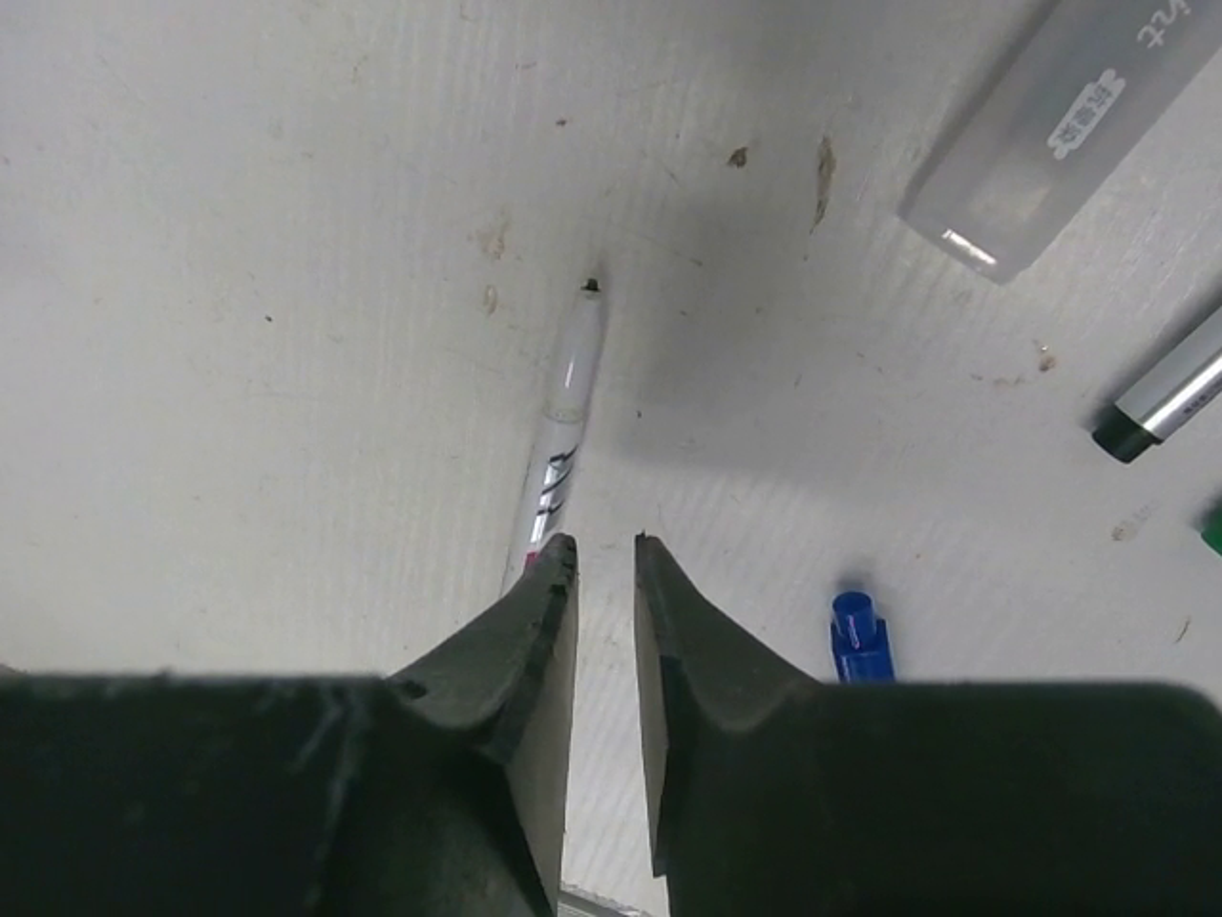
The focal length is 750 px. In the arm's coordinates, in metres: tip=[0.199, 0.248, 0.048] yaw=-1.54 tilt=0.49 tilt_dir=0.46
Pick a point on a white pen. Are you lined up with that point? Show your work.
White pen: pixel (579, 348)
Going straight down, the gripper lands at: (636, 484)
Offset right in the image ~ -0.013 m
Offset up in the image ~ 0.033 m
Image right, in the arm's axes = (cos(yaw), sin(yaw)) = (cos(-1.54), sin(-1.54)) = (0.031, -1.000)
Image up, in the arm's axes = (-sin(yaw), cos(yaw)) = (1.000, 0.031)
Move = offset right * image right + offset up * image up = -0.013 * (0.031, -1.000) + 0.033 * (1.000, 0.031) = (0.033, 0.014) m
New position = tip + move = (0.199, 0.248) + (0.033, 0.014) = (0.232, 0.262) m
Distance to move = sqrt(0.033**2 + 0.014**2) = 0.036 m
Lined up (within 0.02 m)? 0.036 >= 0.02, so no
